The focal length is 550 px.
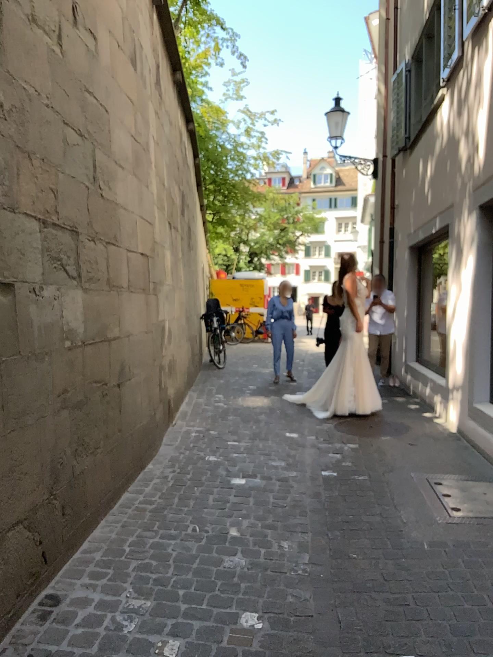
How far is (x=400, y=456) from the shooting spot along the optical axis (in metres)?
4.39

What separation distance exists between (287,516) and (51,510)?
4.50 ft

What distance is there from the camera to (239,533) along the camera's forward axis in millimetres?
2986

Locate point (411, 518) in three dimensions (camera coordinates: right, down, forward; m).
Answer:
(0.94, 1.11, 3.19)

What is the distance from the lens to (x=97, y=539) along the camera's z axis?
288 centimetres

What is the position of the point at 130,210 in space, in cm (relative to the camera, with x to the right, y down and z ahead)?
(-84, -84, 400)

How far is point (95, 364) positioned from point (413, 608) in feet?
6.59

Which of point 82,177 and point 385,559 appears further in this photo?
point 82,177

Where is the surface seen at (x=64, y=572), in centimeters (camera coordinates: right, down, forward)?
(-84, 113, 254)

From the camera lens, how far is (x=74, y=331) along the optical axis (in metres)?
2.85

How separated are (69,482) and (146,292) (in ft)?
6.34

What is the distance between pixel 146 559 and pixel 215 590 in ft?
1.41

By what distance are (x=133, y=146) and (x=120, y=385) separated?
183 cm

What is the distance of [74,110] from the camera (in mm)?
2973

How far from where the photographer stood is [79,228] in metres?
2.97

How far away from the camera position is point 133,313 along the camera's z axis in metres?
3.95

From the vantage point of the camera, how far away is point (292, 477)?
12.9 ft

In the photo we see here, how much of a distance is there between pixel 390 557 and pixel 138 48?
13.8 feet

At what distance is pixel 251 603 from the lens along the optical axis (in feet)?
7.70
